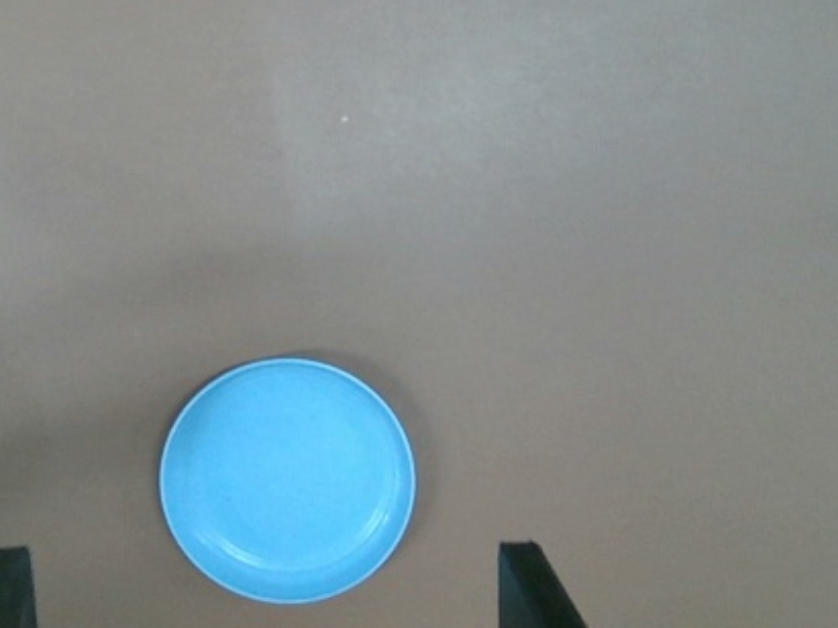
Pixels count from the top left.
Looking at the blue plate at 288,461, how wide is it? 19.7 centimetres
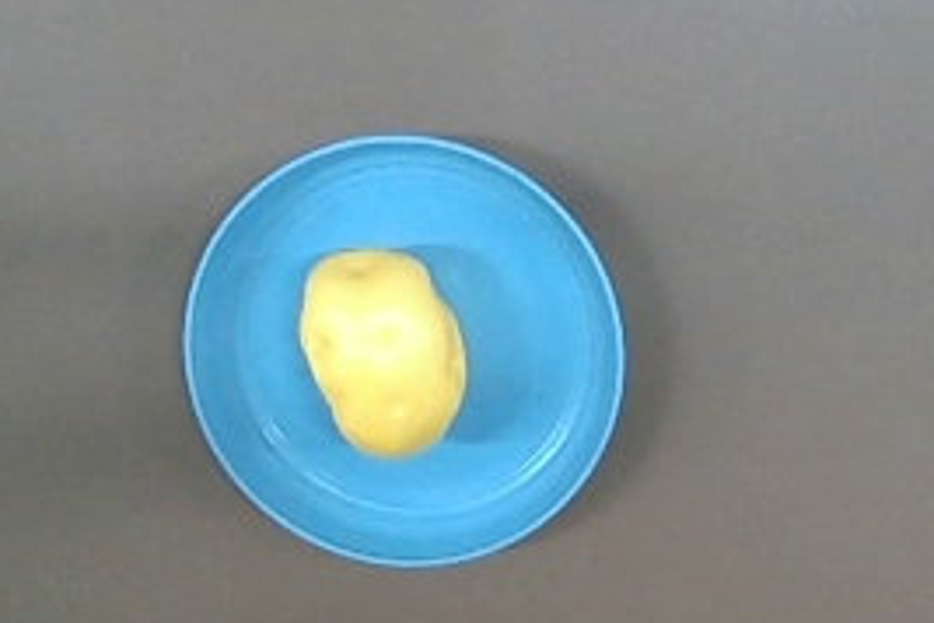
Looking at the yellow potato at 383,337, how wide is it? 6.3 centimetres
